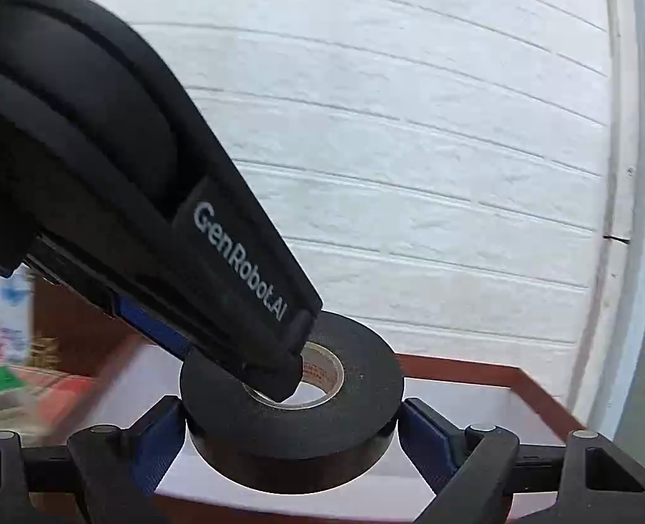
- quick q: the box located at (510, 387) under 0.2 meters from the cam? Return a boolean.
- False
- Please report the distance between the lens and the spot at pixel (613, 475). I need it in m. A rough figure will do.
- The spot at pixel (613, 475) sits about 0.07 meters away.
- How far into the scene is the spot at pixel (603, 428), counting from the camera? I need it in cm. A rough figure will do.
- Roughly 53 centimeters from the viewpoint.
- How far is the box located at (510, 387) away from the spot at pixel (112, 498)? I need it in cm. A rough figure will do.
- Just about 33 centimeters.
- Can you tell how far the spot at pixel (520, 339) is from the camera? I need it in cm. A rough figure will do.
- 55 centimeters, roughly.
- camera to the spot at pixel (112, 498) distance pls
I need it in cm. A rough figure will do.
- Estimated at 6 centimeters.
